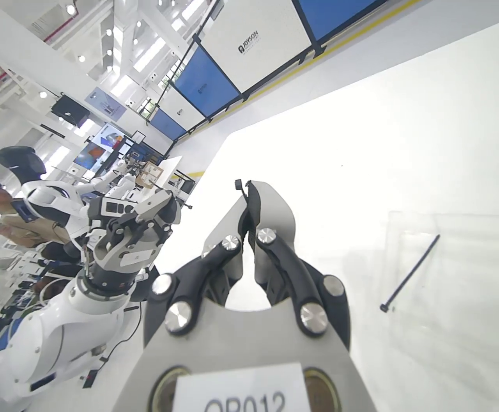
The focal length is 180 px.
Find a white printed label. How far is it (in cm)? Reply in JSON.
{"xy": [276, 388], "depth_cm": 4.3}
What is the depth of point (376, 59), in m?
1.278
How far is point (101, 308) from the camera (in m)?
0.226
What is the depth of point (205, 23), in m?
2.265
